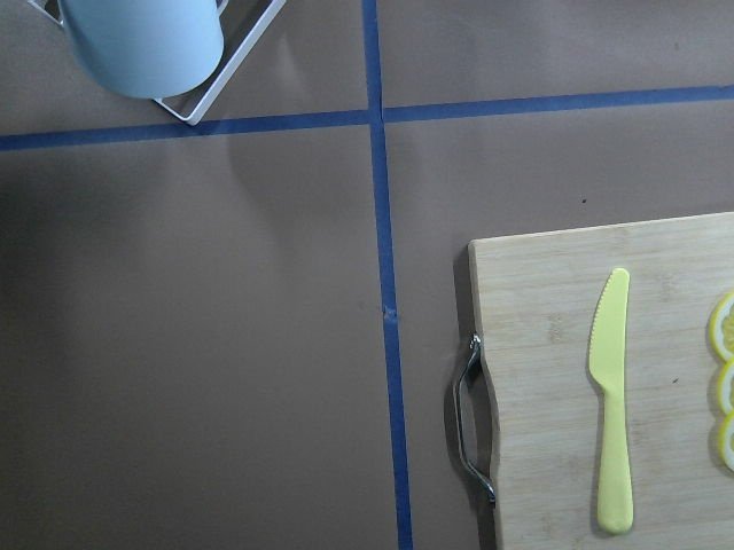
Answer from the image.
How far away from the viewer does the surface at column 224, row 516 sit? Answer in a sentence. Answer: That's 36.9cm.
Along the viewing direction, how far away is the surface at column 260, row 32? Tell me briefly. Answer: 36.1cm.
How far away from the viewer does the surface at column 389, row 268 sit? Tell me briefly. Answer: 36.6cm.
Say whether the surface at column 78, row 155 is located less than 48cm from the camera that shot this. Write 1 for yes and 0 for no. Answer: 1
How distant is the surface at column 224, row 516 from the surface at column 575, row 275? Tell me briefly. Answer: Around 29.0cm.
